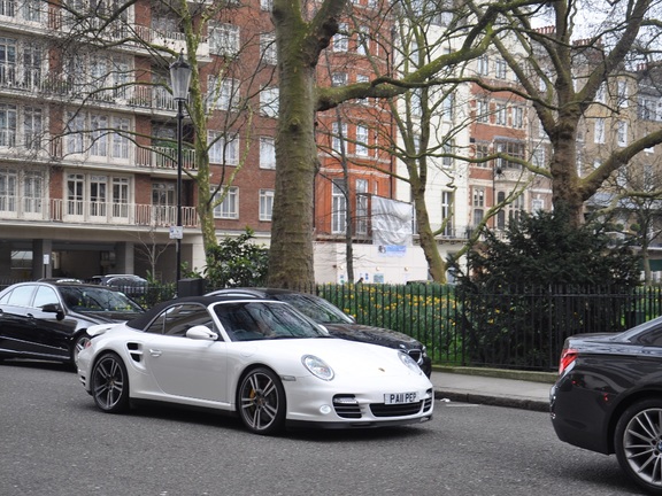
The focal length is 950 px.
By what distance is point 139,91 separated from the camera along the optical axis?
5219 centimetres

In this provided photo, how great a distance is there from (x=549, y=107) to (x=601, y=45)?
332 cm

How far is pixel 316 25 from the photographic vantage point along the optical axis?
1878cm

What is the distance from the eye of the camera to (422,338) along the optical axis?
18.7 metres

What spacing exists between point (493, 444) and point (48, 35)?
19.7 m

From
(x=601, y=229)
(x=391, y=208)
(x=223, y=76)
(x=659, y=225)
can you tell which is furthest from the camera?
(x=659, y=225)

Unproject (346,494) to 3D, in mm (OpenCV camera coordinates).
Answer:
(117, 1854, 7125)

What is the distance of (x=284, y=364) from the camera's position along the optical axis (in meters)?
9.57

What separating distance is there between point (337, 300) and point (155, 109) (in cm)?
3382

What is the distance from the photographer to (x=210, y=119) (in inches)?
2026

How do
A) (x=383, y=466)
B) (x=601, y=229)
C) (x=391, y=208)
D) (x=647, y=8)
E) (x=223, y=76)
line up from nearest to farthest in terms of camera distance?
1. (x=383, y=466)
2. (x=601, y=229)
3. (x=647, y=8)
4. (x=223, y=76)
5. (x=391, y=208)

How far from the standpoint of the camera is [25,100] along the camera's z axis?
130ft

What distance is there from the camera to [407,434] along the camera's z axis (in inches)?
397

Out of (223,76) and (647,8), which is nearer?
(647,8)

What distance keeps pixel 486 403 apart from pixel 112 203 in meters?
40.3

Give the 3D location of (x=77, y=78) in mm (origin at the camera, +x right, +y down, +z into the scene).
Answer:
(-7064, -4725, 26389)

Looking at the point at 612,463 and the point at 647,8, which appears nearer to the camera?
the point at 612,463

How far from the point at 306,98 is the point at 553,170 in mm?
7514

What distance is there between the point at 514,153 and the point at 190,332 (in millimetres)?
60445

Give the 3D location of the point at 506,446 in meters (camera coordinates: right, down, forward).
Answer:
(1.78, 2.01, 9.63)

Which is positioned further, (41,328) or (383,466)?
(41,328)

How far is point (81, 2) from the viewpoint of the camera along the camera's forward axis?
2631 centimetres

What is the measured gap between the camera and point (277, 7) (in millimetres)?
19138
